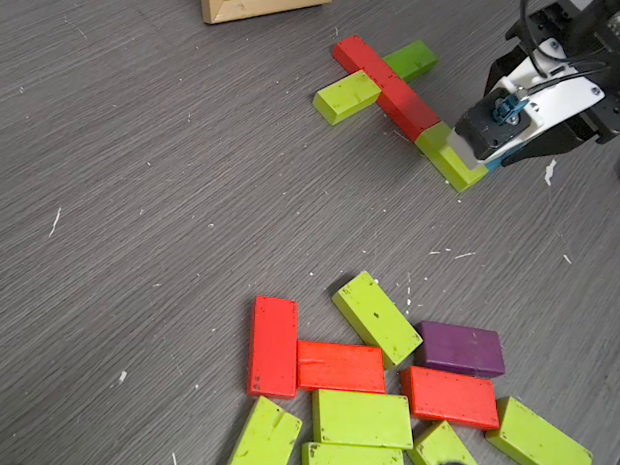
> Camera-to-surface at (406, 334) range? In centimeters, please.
Maybe 31.6cm.
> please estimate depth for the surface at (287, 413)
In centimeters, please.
Looks like 26.5cm.
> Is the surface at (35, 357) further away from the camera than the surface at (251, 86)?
no
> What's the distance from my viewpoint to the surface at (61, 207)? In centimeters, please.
Maybe 29.3cm.
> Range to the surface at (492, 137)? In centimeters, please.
The depth is 32.0cm.
